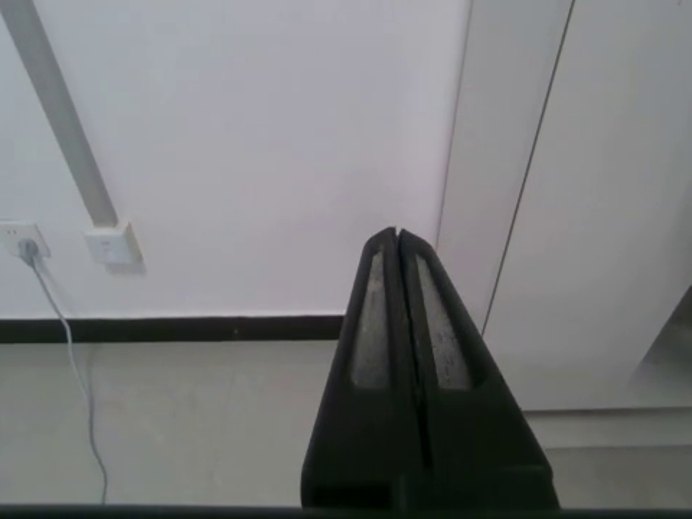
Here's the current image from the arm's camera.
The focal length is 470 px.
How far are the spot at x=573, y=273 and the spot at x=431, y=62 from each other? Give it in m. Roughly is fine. 0.32 metres.
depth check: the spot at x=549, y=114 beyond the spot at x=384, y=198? No.
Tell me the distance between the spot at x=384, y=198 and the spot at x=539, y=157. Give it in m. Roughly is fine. 0.33 metres.
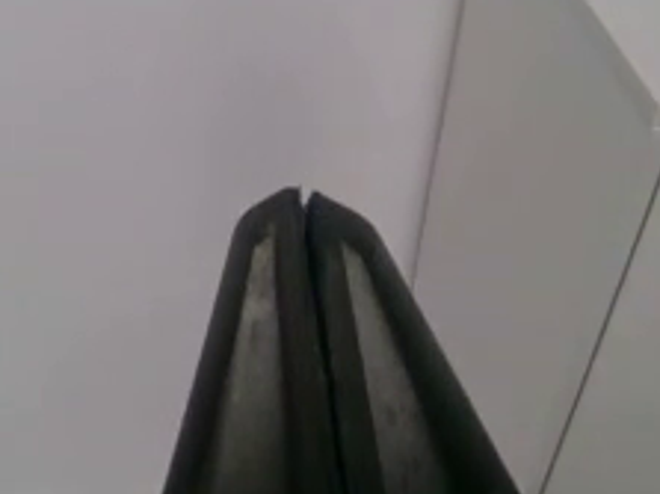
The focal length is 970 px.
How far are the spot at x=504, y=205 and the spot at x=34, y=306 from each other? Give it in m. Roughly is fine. 0.36 metres.
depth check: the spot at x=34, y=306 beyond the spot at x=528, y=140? Yes.
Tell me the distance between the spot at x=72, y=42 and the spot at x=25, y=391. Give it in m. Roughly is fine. 0.31 metres.
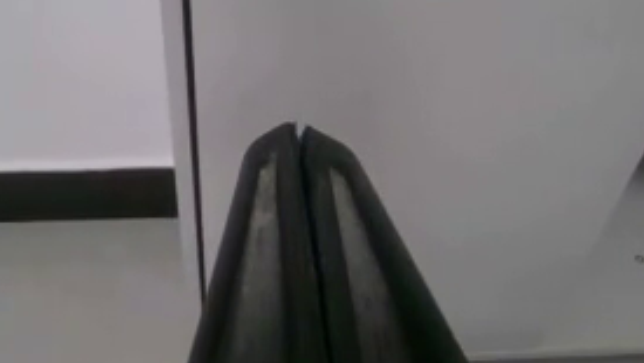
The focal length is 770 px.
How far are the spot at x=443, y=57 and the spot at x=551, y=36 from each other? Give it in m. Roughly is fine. 0.04 metres.
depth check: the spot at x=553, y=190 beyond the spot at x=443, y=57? Yes.
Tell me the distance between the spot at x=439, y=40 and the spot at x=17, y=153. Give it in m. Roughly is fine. 0.45 metres.
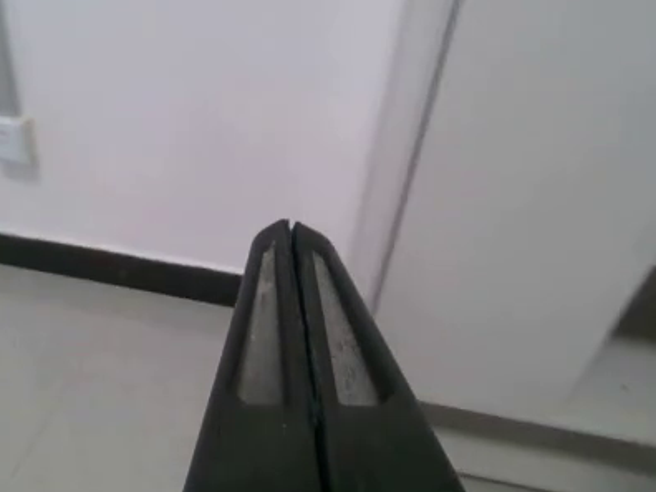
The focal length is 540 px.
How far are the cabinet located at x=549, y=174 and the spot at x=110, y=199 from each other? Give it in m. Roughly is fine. 0.59 metres.
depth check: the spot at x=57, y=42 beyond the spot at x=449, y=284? Yes.
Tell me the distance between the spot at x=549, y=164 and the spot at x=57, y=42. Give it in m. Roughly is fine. 0.60 metres.
